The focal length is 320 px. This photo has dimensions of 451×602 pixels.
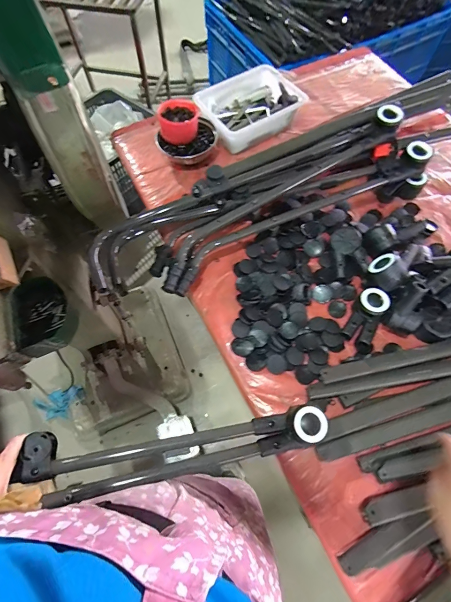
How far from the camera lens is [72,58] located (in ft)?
6.616

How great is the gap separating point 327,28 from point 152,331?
1502 millimetres

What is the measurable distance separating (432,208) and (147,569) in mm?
839

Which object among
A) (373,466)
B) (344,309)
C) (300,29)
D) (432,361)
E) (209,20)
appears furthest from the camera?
(209,20)

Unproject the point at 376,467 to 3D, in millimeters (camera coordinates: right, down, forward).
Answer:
(229, 253, 478)

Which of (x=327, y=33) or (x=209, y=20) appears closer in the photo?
(x=327, y=33)

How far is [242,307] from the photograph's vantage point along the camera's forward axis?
23.56 inches

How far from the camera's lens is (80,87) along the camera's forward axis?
2.133 meters

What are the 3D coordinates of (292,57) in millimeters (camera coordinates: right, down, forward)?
(273, -988, 1281)

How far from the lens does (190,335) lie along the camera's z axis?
1457 mm

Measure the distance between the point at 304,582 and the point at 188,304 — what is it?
1110 mm

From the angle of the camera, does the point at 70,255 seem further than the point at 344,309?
Yes

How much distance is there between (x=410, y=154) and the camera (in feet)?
2.137

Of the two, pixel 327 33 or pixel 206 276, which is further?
pixel 327 33

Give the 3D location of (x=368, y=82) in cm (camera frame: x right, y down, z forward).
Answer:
(42.6, -65.1, 94.1)

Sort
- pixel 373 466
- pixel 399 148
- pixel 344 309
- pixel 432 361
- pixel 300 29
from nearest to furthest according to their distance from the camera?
pixel 373 466, pixel 432 361, pixel 344 309, pixel 399 148, pixel 300 29

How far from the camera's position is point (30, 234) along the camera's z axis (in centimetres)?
65.2

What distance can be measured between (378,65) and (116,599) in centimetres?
128.3

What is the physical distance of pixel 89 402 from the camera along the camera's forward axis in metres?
1.248

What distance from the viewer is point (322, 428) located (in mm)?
451

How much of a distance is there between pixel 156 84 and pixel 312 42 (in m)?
1.113

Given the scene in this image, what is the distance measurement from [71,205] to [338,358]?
757mm

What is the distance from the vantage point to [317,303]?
622mm
